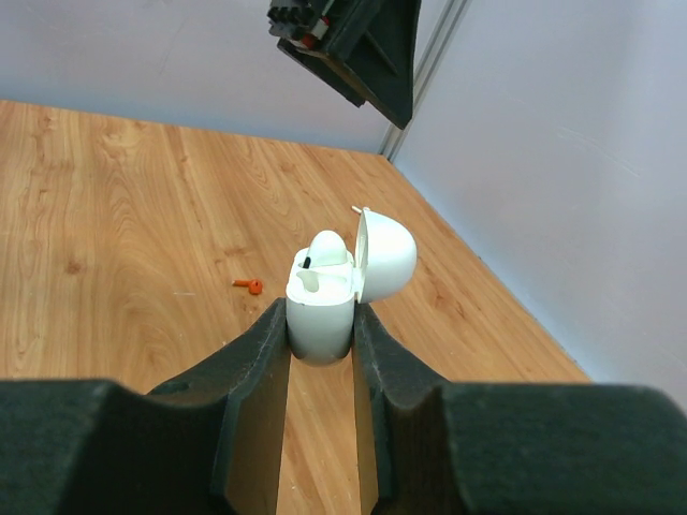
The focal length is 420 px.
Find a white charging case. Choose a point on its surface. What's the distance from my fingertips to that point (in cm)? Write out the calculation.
Where the fingertips would meet: pixel (322, 309), depth: about 14.9 cm
White charging case: pixel (323, 292), depth: about 12.2 cm
Forward = object depth - fingertip depth = 12.2 - 14.9 = -2.7 cm
Right of the fingertips: about 0.2 cm
Down from the fingertips: about -0.9 cm
Distance = sqrt(forward^2 + right^2 + down^2) = sqrt((-2.7)^2 + 0.2^2 + (-0.9)^2) = 2.9 cm
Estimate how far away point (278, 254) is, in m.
0.53
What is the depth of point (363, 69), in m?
0.25
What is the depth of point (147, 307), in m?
0.40
